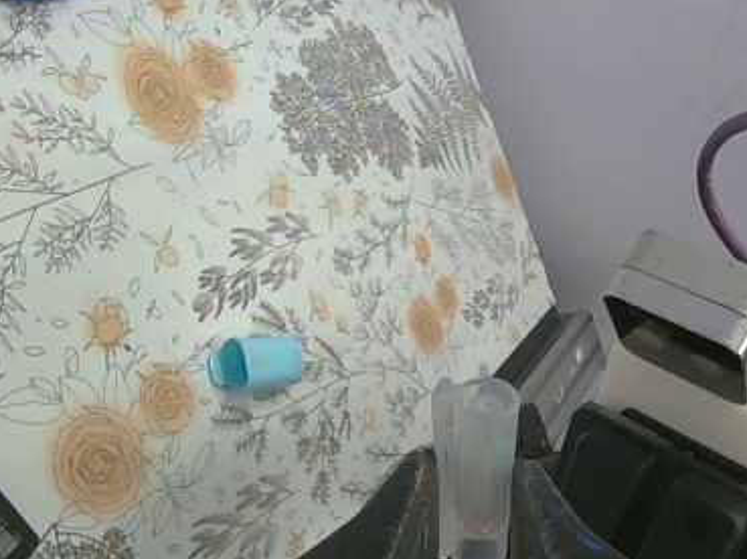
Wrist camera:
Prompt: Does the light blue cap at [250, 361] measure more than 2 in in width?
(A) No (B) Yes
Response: A

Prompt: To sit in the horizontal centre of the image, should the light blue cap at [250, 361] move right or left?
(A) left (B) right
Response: B

